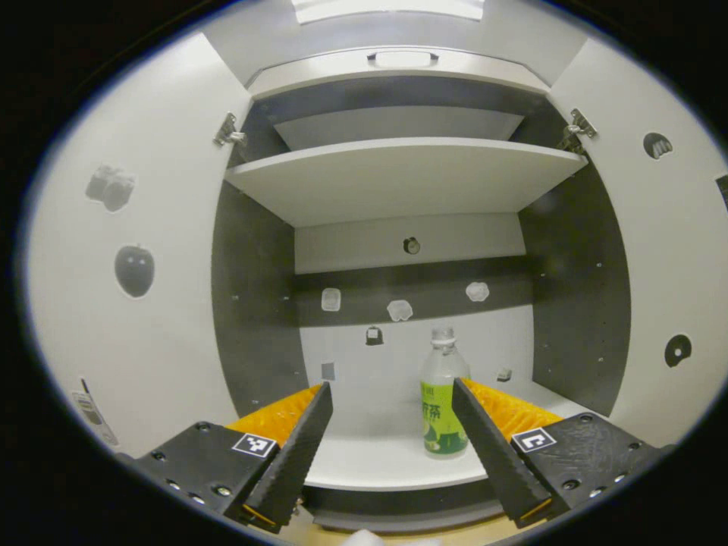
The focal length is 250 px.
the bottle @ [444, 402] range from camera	21.6 cm
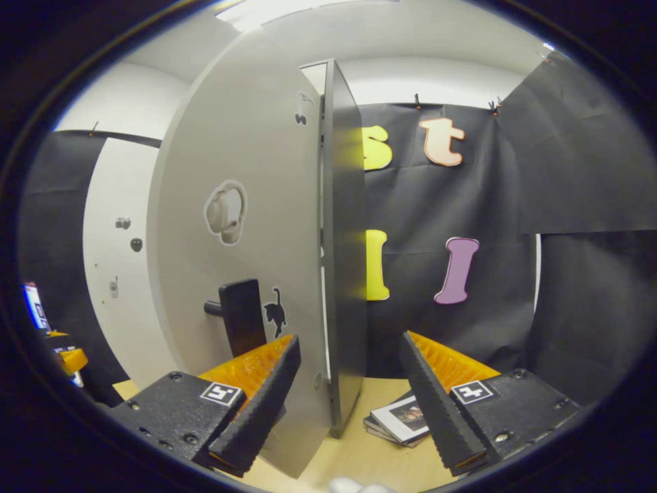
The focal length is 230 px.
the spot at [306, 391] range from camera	25.8 cm
